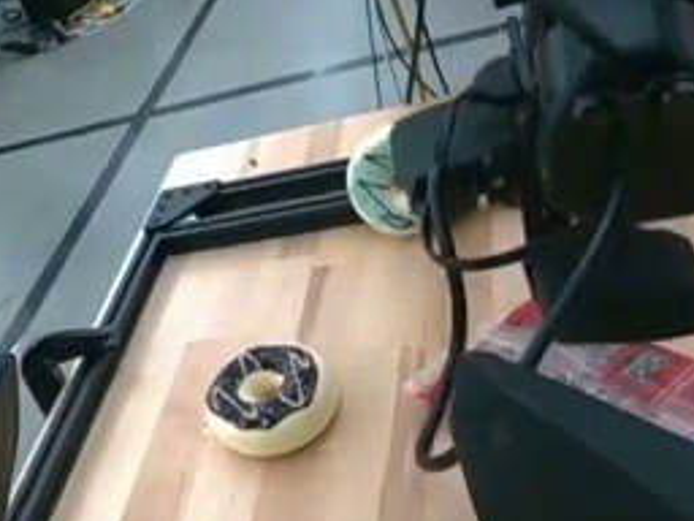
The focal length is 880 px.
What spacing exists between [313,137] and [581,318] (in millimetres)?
496

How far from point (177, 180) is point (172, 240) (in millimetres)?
127

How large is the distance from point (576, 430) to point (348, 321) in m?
0.538

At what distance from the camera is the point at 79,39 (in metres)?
4.427

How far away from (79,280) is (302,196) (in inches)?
77.43

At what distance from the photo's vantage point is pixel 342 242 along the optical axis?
703 mm

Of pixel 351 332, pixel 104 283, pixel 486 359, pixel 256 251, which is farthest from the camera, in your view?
pixel 104 283

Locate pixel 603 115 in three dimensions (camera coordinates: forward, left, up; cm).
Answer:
(30.6, -8.0, 4.7)

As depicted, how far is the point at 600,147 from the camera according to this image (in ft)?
1.029

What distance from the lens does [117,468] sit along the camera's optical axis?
1.863 ft

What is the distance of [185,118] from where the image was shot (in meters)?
3.273

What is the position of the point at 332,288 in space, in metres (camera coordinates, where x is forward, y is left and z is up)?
(0.660, 0.014, -0.021)

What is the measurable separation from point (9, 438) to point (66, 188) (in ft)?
10.403

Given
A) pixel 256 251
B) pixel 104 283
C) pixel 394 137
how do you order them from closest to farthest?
pixel 394 137 < pixel 256 251 < pixel 104 283

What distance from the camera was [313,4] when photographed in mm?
3837

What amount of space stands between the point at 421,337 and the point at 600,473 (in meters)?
0.511

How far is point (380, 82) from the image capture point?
302.2 cm

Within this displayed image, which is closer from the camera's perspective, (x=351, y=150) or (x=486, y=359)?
(x=486, y=359)

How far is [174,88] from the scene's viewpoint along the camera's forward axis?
3558mm

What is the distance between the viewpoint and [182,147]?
308.6 centimetres

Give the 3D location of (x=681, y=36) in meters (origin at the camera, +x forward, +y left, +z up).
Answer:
(0.302, -0.103, 0.071)

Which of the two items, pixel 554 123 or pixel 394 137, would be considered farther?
pixel 394 137
